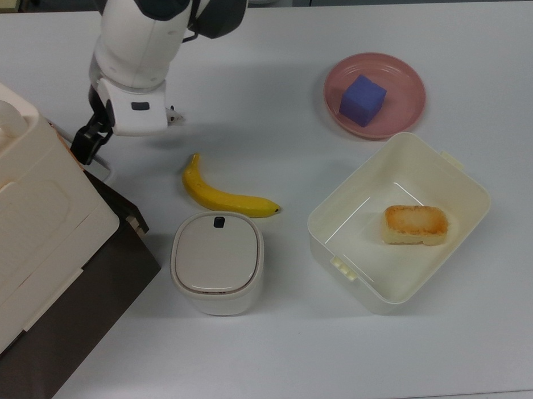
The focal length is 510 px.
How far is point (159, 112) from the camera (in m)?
0.633
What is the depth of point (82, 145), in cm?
69.2
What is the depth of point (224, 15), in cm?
62.4
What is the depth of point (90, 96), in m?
0.669
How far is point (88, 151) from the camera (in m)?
0.693
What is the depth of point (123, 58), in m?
0.561
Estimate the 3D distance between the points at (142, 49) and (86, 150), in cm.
21.5
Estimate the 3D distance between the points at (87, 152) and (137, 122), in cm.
12.8
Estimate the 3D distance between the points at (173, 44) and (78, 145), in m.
0.233
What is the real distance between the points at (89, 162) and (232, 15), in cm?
31.9
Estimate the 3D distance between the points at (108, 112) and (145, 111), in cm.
4.4
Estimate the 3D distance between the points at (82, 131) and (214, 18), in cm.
23.3
